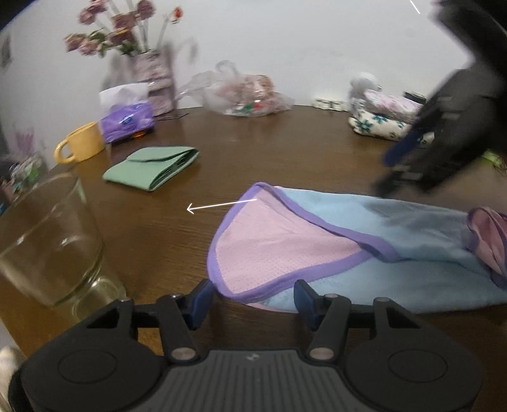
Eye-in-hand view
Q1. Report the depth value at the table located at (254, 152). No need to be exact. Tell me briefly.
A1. That's 14 in.

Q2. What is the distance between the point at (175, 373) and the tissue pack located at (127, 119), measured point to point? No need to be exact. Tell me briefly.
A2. The distance is about 23 in.

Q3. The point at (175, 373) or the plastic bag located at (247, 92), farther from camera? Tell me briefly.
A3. The plastic bag located at (247, 92) is further away.

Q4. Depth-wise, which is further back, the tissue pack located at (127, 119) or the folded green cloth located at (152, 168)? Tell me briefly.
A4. The tissue pack, by depth.

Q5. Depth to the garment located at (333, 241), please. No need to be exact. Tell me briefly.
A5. Around 8 in.

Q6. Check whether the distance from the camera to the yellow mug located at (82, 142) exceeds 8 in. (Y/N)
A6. Y

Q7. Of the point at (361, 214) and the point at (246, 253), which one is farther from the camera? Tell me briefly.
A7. The point at (361, 214), it's more distant.

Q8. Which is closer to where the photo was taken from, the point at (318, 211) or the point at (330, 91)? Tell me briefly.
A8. the point at (318, 211)

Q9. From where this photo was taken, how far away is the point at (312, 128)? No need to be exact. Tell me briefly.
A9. 18 in from the camera.

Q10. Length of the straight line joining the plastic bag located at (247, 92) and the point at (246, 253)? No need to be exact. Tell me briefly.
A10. It's about 19 in.

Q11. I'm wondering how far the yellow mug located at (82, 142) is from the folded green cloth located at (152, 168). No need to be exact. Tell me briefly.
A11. They're about 13 in apart.

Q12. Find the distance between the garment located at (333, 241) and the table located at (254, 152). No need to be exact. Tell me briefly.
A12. Estimated: 9 in.

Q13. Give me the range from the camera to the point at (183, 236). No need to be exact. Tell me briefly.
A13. The point at (183, 236) sits about 9 in away.

